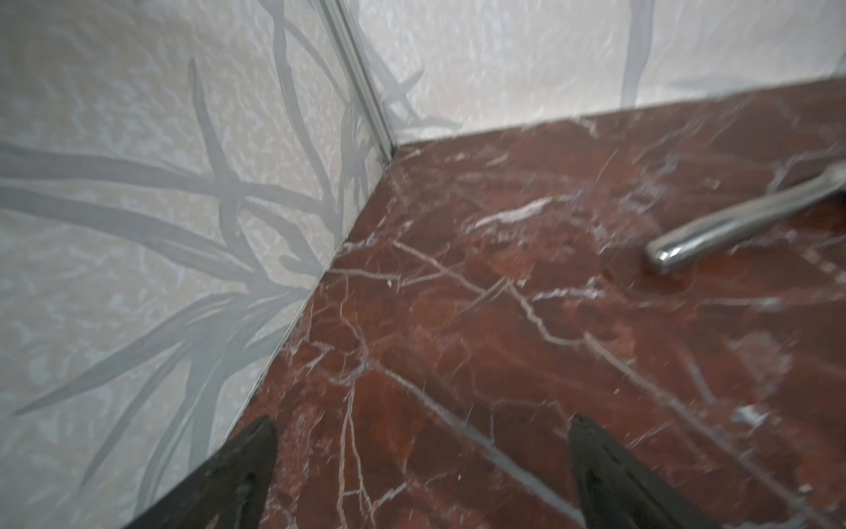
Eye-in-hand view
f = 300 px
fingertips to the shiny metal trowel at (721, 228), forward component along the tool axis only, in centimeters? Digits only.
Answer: 14.1
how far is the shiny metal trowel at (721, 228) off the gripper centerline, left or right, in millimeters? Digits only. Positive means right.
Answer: +222
